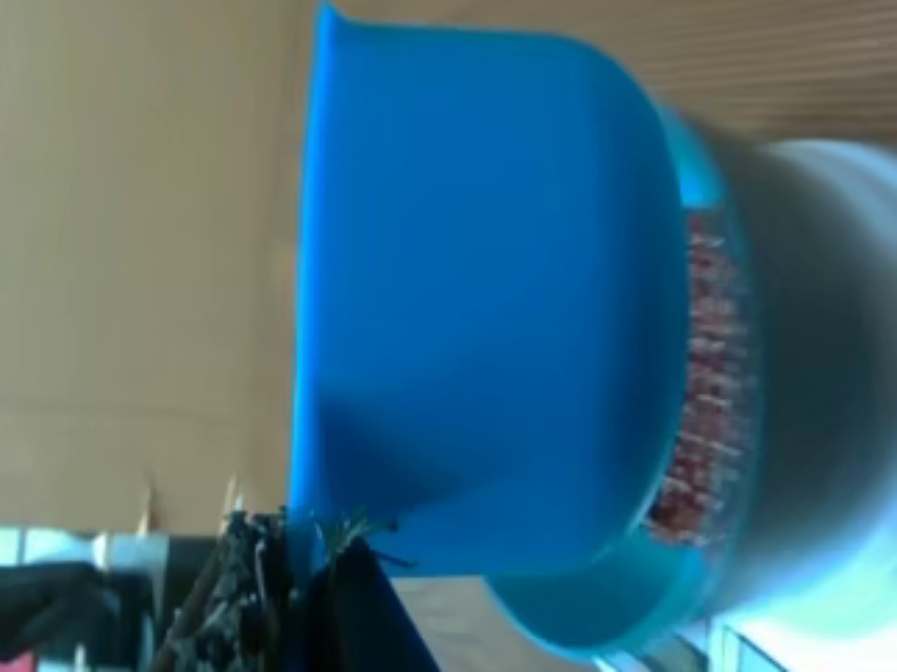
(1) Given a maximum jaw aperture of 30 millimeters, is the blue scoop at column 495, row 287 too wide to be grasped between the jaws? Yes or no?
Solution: yes
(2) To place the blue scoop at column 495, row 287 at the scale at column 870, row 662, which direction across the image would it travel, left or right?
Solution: right
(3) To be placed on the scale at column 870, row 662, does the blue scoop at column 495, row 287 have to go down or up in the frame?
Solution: down
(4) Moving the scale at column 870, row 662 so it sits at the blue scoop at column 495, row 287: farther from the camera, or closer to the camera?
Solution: closer
